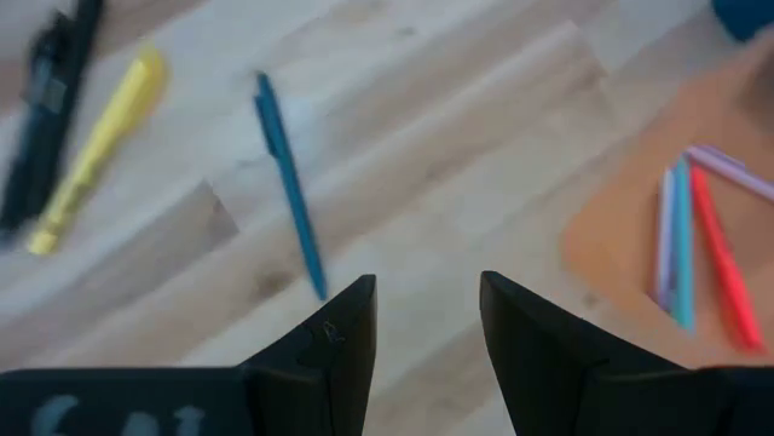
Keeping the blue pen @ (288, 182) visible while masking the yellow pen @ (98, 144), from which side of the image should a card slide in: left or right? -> Left.
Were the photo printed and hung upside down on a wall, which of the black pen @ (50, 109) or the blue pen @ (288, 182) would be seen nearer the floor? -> The black pen.
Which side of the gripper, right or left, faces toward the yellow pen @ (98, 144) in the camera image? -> Left.
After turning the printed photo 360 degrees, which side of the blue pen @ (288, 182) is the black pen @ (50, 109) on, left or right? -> Left.
